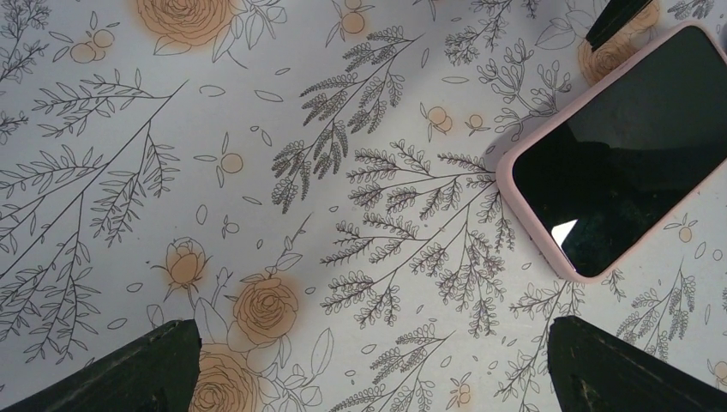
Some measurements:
Q1. How far forward of the tool tip is the phone, along the tool axis?
A1. 0.100 m.

Q2. Report the horizontal and vertical correction that brings the gripper in line with the phone.
A2. 0.112 m right and 0.009 m up.

Q3. After going 0.12 m forward, am I still short of the pink case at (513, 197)?
A3. Nope.

Q4. For the next grasp on the pink case, shift left or shift right?
A4. Right.

